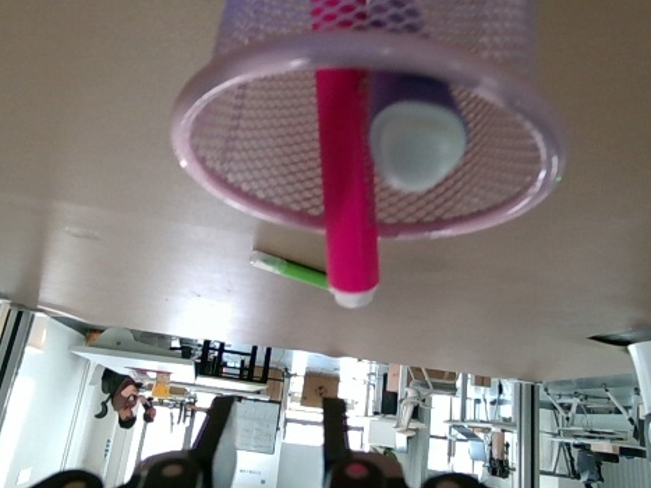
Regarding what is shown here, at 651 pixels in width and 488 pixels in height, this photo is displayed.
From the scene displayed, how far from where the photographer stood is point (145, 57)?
252mm

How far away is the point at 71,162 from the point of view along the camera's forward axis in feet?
1.224

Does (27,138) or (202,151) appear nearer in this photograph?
(202,151)

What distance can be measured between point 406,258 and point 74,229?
323 millimetres

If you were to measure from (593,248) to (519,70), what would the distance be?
1.152 feet

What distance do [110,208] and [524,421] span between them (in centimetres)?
124.1

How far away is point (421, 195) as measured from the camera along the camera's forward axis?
15.2 cm

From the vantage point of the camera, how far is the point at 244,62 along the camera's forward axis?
0.103 m

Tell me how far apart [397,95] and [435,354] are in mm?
977

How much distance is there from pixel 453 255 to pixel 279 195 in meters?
0.335

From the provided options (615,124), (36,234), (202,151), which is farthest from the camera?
(36,234)

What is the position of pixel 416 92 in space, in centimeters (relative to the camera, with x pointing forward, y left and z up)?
(9.2, -1.5, 2.6)

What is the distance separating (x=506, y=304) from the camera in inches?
23.97

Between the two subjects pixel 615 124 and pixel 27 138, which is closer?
pixel 615 124

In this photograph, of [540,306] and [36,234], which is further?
[540,306]

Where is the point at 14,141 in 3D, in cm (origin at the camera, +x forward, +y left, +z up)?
(35.2, 20.7, 6.8)

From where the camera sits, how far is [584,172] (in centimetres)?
30.6

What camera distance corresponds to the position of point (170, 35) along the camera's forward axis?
23.5 cm

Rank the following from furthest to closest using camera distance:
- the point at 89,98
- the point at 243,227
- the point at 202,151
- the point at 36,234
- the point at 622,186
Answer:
the point at 36,234
the point at 243,227
the point at 622,186
the point at 89,98
the point at 202,151

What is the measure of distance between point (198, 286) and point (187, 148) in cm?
59.0

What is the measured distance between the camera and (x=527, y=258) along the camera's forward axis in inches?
17.89

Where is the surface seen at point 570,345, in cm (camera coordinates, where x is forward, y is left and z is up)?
(78.2, -35.3, -14.6)

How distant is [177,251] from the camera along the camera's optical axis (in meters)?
0.558
